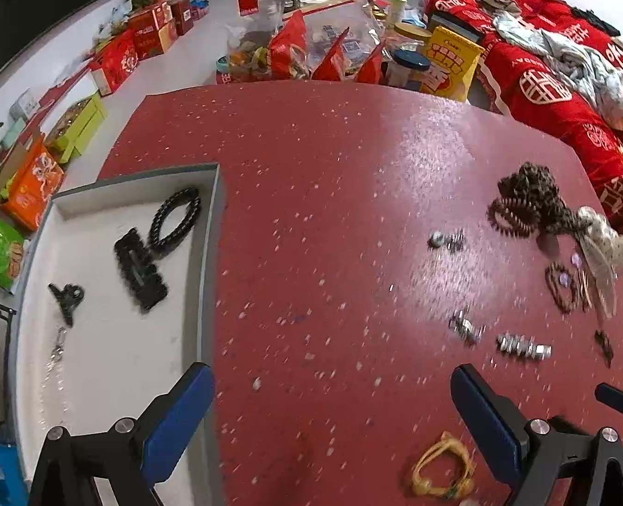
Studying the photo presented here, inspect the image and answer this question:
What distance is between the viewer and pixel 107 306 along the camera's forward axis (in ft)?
0.642

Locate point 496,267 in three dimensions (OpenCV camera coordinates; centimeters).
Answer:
(17.4, 1.0, 23.0)

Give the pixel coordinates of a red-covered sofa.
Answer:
(554,90)

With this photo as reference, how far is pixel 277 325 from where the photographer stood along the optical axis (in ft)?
0.659

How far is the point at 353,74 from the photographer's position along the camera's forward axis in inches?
20.94

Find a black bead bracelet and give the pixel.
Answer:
(176, 220)

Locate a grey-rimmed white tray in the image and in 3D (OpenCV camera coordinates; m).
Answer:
(211, 225), at (-0.073, -0.021, 0.200)

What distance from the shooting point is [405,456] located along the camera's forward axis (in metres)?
0.158

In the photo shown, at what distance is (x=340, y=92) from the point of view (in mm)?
335

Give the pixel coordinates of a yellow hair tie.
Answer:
(443, 466)

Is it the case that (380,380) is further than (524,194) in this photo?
No

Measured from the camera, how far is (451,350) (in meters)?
0.194

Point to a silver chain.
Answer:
[55, 355]

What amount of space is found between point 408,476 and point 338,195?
9.47 inches

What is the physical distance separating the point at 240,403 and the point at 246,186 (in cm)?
18.6

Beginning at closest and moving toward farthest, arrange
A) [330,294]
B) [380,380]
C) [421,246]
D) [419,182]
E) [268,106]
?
1. [380,380]
2. [330,294]
3. [421,246]
4. [419,182]
5. [268,106]

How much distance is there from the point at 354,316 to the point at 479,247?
0.466ft

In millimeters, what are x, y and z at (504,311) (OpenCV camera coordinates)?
(171, 49, 210)

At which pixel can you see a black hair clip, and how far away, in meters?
(139, 270), 0.203 meters

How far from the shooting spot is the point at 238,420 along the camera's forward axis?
16.9 cm

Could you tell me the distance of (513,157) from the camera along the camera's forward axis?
30.9 cm

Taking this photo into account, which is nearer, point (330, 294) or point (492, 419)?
point (492, 419)

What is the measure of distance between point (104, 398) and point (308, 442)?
0.547 feet
